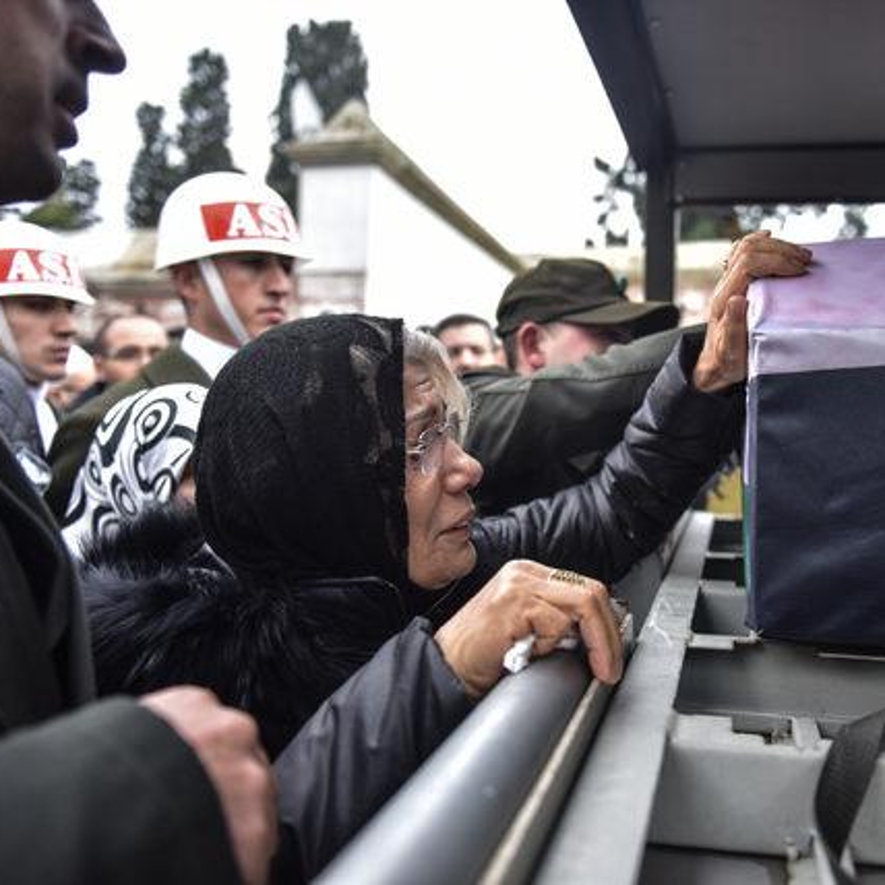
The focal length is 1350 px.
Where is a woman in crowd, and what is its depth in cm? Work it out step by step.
Location: (389, 528)
Opposite edges: (98, 677), (805, 261)
Apparent span = sqrt((805 - 98)^2 + (677 - 261)^2) = 820 px
Real span: about 96.3 cm
Distance = focal length * real span / apparent span = 1350 * 96.3 / 820 = 158.5 cm
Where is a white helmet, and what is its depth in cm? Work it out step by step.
Location: (224, 220)
Opposite edges: (160, 224), (292, 218)
Apparent span = sqrt((292 - 160)^2 + (224 - 218)^2) = 132 px
Real span: about 26.8 cm
Distance = focal length * real span / apparent span = 1350 * 26.8 / 132 = 274.1 cm
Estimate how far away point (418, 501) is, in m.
1.64
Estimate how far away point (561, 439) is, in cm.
215.3
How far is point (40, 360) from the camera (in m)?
3.31
